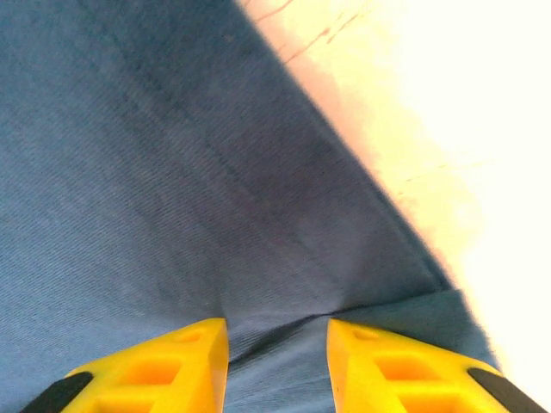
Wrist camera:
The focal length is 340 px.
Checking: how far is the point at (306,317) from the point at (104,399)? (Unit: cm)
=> About 5.0 cm apart.
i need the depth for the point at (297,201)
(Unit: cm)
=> About 7.2 cm.
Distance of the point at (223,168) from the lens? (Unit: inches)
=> 2.7 in or so.
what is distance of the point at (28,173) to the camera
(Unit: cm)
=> Roughly 7.5 cm.
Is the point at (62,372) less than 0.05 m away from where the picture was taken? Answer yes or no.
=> No
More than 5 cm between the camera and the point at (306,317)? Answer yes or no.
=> Yes
